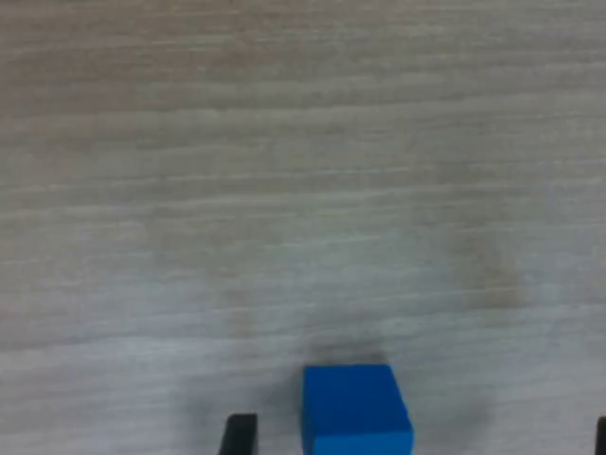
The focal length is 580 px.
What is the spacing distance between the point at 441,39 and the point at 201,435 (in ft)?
0.415

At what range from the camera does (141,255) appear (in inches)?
5.63

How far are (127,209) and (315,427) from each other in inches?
2.75

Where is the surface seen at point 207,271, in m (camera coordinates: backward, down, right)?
(-0.147, 0.011, -0.024)

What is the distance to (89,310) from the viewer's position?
0.487ft

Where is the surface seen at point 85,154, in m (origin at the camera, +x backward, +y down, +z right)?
(-0.130, -0.017, -0.048)

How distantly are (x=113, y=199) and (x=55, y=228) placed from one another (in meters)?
0.016

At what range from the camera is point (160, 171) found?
13.4 cm

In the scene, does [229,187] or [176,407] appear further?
[176,407]

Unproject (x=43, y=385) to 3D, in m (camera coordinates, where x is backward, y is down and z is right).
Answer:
(-0.157, 0.042, -0.070)

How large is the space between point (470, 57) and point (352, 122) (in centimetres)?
2.9

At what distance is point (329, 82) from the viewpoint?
129 mm

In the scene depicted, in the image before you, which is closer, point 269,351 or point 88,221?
point 88,221

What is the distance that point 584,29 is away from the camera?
0.129m

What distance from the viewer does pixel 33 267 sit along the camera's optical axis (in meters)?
0.141

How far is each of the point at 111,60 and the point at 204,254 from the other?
5.0 centimetres

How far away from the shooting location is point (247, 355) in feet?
0.526

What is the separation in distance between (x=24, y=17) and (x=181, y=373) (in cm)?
9.5

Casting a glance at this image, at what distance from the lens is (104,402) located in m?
0.162

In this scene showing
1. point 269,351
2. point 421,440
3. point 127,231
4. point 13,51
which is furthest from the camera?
point 421,440

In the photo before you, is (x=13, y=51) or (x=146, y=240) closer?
(x=13, y=51)

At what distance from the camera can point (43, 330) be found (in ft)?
0.490

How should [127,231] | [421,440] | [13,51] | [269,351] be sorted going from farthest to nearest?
[421,440]
[269,351]
[127,231]
[13,51]
